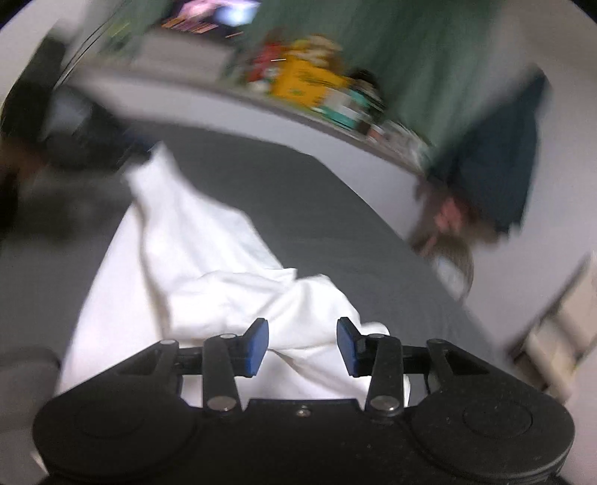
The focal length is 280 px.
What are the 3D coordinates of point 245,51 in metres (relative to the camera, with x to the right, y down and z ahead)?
(-0.311, -1.075, 1.120)

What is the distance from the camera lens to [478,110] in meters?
1.150

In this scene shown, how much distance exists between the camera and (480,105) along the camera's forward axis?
1132 mm

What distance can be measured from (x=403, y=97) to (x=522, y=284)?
1302 millimetres

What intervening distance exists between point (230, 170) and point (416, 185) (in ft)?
4.068

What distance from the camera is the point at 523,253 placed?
1256 mm

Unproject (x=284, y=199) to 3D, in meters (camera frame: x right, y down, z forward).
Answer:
(-0.050, -0.139, 0.642)

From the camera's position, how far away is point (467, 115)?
116.9cm

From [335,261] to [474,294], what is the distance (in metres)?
1.409

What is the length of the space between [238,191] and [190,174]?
0.366 ft

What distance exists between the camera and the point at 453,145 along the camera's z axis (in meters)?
1.231

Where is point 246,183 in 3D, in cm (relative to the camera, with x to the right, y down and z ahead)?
(-13.5, -17.1, 61.1)

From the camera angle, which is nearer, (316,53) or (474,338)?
(474,338)

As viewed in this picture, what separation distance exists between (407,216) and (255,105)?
118.5 centimetres

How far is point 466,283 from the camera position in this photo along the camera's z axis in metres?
1.534

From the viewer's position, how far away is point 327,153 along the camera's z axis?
114.5 centimetres

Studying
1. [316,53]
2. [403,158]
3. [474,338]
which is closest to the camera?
[474,338]

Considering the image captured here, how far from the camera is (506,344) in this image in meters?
1.288

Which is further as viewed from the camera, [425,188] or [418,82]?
[425,188]

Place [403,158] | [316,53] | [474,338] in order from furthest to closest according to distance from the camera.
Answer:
[403,158] > [316,53] > [474,338]

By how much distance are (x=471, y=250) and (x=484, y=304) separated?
0.352m

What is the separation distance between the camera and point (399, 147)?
4.483ft

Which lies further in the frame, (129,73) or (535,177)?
(535,177)
